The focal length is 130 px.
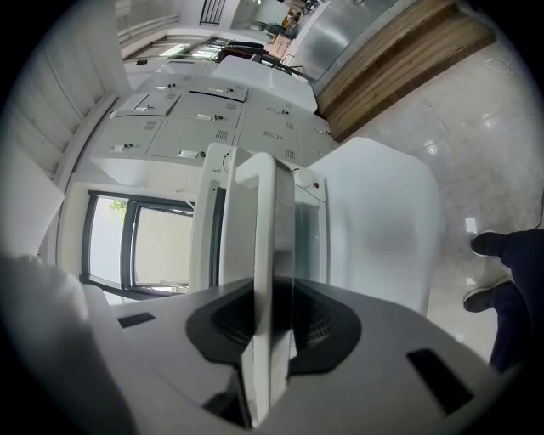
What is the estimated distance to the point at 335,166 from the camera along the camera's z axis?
0.290 m

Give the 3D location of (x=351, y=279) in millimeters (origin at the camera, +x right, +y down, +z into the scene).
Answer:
(146, 123, 212)

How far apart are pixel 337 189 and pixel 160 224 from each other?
1.557 m

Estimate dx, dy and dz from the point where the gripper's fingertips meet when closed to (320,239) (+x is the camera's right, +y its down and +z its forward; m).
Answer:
(0.101, -0.004, 0.156)

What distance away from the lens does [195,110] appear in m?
0.578

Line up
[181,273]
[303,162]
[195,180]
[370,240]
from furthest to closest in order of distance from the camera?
1. [181,273]
2. [303,162]
3. [195,180]
4. [370,240]

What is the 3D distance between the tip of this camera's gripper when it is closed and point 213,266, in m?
0.103

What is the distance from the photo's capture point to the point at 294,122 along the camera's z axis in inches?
35.19

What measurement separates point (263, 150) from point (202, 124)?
1.286ft

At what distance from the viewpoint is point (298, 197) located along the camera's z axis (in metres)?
0.244

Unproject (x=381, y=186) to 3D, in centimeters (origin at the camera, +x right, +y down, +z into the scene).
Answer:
(18.6, -5.2, 18.6)

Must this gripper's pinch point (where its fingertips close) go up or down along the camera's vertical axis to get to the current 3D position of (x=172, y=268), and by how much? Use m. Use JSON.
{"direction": "down", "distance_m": 0.493}

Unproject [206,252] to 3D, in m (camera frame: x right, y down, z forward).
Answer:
(-0.094, 0.050, 0.157)

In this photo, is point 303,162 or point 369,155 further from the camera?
point 303,162

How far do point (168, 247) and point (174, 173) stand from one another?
0.920 metres

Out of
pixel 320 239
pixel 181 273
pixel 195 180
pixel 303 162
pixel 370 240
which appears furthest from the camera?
pixel 181 273

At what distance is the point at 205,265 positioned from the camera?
0.154 meters

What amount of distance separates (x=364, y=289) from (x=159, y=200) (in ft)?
4.888

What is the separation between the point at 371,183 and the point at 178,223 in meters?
1.581

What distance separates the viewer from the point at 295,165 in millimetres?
253

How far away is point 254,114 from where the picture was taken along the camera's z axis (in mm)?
747

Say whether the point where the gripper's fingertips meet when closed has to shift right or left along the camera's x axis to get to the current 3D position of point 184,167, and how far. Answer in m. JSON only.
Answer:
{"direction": "left", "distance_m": 0.454}

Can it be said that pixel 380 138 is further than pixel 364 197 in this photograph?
Yes

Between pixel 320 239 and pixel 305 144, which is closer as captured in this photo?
pixel 320 239

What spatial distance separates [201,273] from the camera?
5.75 inches

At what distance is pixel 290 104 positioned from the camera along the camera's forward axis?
3.053ft

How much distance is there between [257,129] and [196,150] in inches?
15.83
